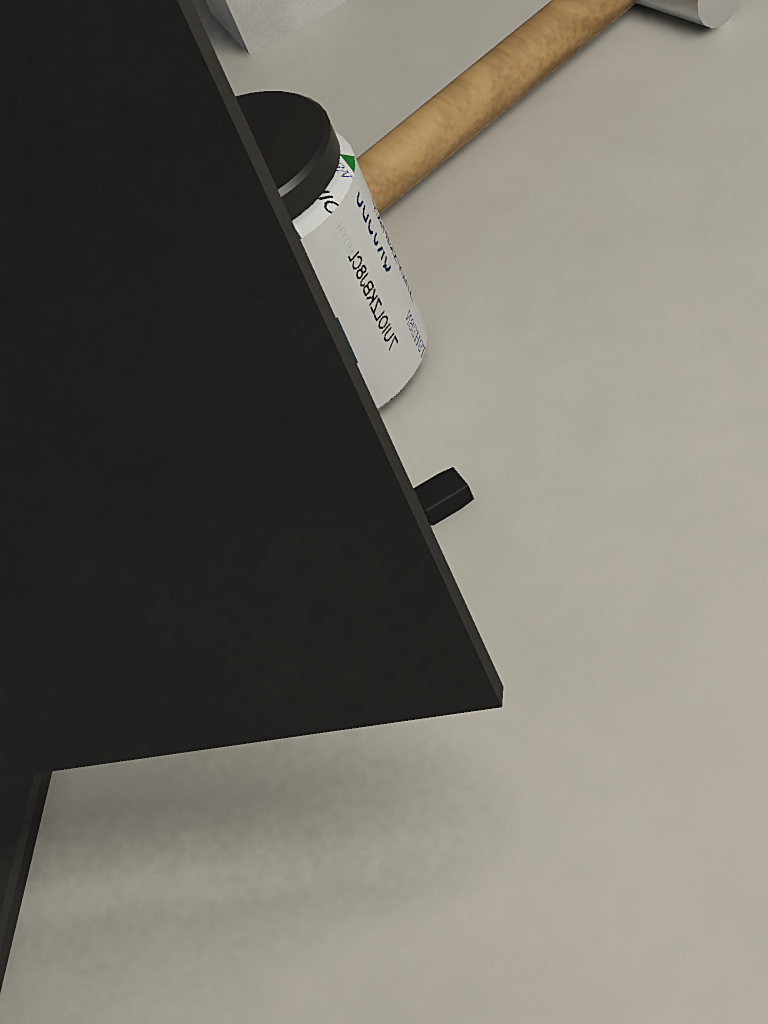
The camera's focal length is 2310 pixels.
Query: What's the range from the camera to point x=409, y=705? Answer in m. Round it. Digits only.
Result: 0.69
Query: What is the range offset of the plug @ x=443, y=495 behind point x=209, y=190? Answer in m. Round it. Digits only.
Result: 0.30
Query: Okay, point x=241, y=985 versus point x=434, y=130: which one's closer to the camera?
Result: point x=241, y=985
